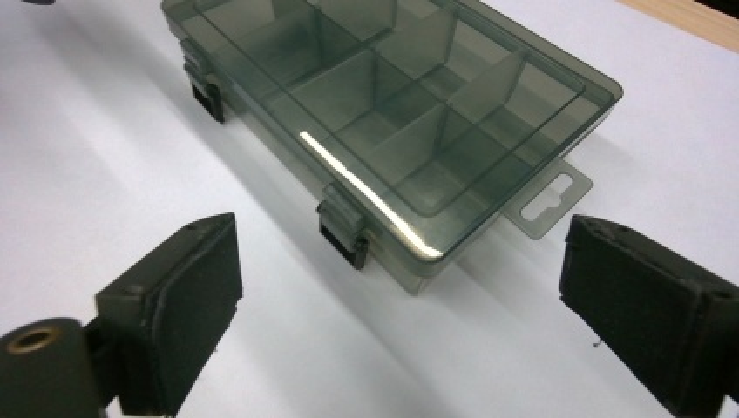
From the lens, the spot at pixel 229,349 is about 15 cm away.
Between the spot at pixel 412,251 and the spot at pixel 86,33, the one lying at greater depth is the spot at pixel 86,33.
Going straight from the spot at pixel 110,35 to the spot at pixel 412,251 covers 26 cm.
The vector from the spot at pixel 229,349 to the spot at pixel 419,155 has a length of 12 cm.
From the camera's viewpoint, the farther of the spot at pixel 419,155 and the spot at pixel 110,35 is the spot at pixel 110,35.
